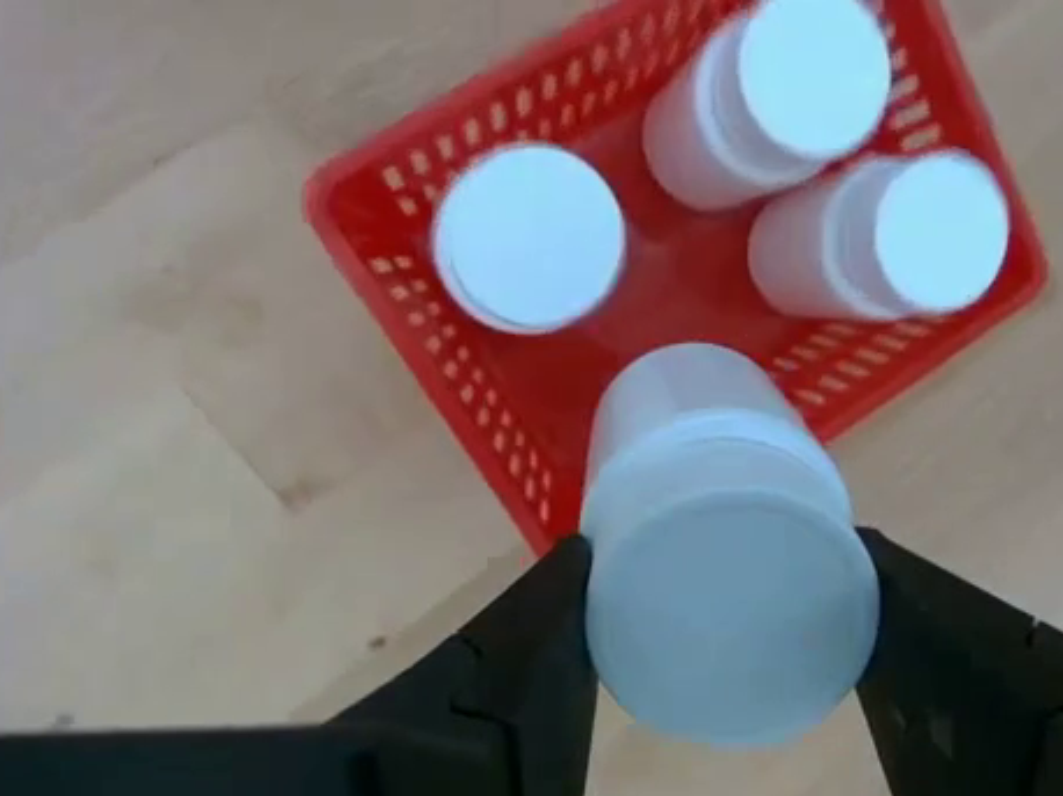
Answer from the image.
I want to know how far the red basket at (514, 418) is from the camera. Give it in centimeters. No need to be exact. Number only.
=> 19
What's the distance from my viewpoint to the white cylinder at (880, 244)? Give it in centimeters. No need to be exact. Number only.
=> 17
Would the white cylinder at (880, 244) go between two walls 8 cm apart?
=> yep
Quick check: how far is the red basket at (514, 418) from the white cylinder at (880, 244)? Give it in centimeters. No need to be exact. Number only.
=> 10
